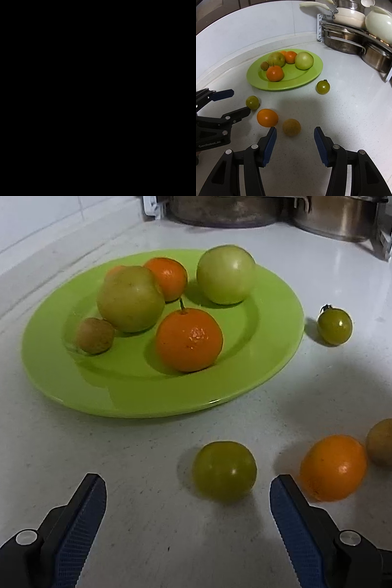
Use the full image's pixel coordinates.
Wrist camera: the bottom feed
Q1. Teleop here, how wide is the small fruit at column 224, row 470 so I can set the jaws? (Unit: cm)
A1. around 3.0 centimeters

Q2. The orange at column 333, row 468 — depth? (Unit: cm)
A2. around 11.9 centimeters

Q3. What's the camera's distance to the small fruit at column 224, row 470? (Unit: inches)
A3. around 5.0 inches

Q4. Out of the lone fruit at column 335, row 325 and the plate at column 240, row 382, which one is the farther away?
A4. the lone fruit

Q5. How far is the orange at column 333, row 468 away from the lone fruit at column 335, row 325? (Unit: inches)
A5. around 4.9 inches

